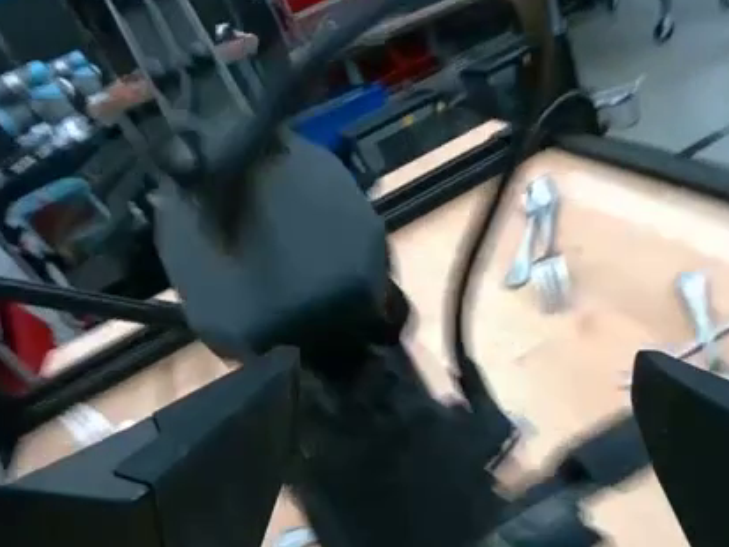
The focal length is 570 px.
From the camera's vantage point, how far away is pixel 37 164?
93.94 inches

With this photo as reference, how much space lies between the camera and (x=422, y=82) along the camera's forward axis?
11.144 feet

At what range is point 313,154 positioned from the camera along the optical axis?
177 millimetres

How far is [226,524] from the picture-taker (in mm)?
77

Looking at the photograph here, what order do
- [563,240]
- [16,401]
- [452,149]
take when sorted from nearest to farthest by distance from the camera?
[563,240], [16,401], [452,149]

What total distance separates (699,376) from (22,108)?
2.777 metres

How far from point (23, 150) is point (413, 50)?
6.974ft

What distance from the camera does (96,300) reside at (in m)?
0.646

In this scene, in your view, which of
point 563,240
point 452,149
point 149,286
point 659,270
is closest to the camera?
point 659,270

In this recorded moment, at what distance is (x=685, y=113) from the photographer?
8.071 feet

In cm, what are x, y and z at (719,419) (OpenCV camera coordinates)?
(5.0, 2.1, 7.6)

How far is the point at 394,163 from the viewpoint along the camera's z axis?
96.72 inches

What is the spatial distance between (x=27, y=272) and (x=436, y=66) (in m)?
2.457

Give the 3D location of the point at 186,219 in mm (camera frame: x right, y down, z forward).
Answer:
(-52, -16, 172)

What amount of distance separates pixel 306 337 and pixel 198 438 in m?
0.097

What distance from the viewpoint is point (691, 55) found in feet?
9.708

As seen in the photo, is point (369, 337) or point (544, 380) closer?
point (369, 337)

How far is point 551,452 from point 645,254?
0.220m

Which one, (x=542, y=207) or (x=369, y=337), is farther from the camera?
(x=542, y=207)

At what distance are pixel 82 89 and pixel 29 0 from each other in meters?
1.509

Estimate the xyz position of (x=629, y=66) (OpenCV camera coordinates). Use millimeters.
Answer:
(1544, -1210, 3175)

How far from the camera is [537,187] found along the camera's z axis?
2.074ft

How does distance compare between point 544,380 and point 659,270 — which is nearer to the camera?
point 544,380
